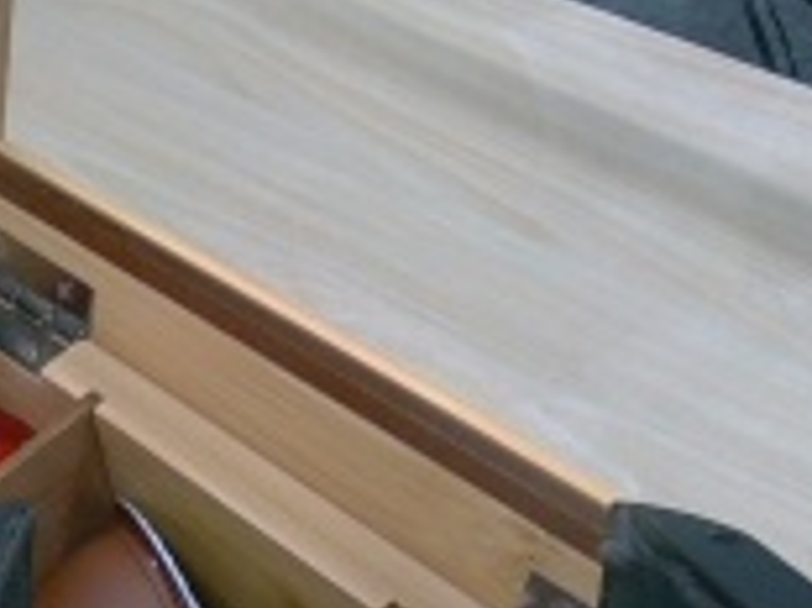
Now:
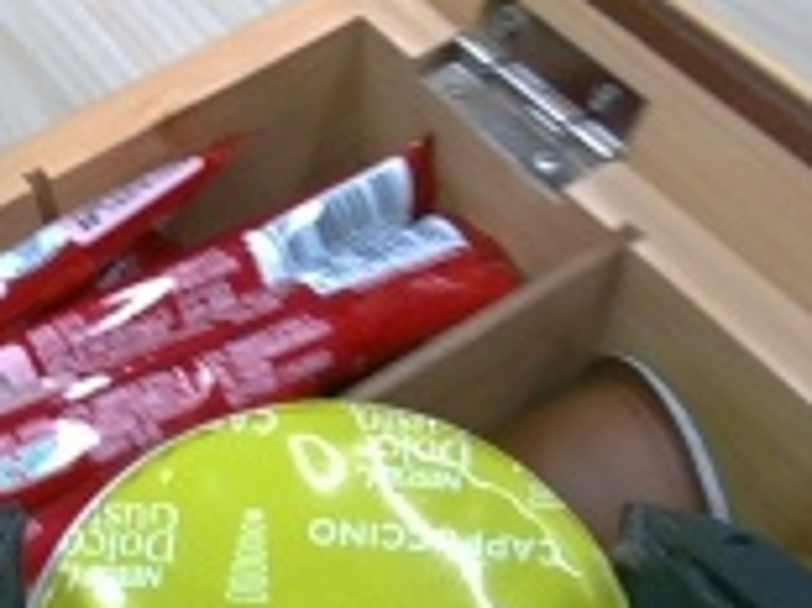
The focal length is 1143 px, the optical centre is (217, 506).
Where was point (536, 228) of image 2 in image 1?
[37, 407]
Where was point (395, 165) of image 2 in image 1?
out of view
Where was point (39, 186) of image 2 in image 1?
out of view
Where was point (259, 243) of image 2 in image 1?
out of view
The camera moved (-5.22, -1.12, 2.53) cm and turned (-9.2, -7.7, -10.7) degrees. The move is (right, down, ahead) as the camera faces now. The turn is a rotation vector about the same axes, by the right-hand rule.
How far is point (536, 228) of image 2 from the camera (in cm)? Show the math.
Match in image 1: (37, 407)
Lens distortion: small
With the camera's turn undone = (37, 407) rotated by (9.2, 7.7, 10.7) degrees = (228, 203)
Shift in x = 228 - 536 = -308 px
Pixels from centre = 228 - 217 = 11 px
Depth = (focal length * move right - pixels from centre * move ahead) / shift = (1143 * (-5.22) - 11 * 2.53) / (-308) = (-5966.46 - 27.83) / (-308) = -5994.29 / (-308) = 19.5 cm
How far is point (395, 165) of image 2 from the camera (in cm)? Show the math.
Match in image 1: out of view, so can't triangulate
Estimated depth ≈ 20.3 cm
